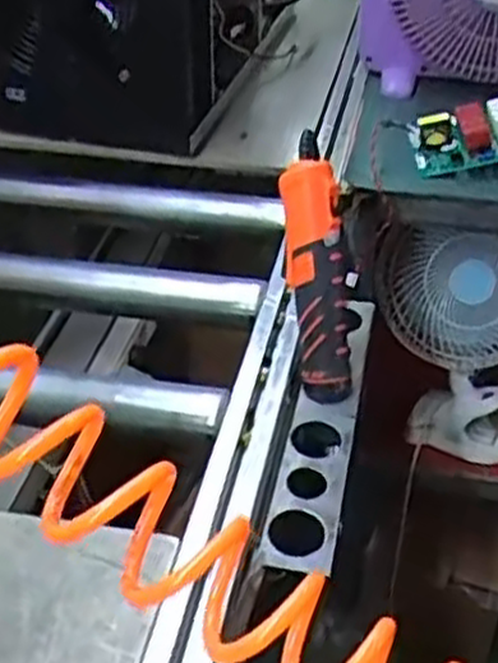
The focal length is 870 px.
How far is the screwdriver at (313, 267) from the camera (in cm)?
70.8
